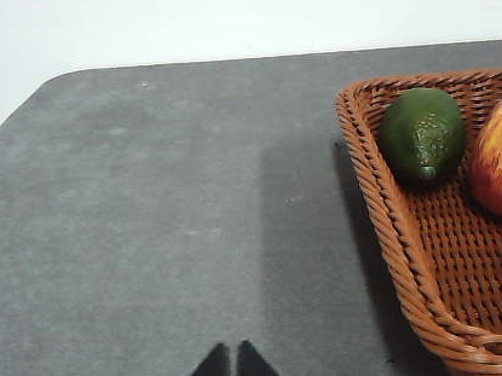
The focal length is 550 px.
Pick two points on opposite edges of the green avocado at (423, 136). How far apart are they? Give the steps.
Physical span ≈ 6.9 cm
Edges: (403, 92), (444, 182)
Span in pixels = √((444 - 403)² + (182 - 92)²) = 99 px
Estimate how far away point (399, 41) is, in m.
0.697
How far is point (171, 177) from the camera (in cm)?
44.8
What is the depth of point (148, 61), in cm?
71.4
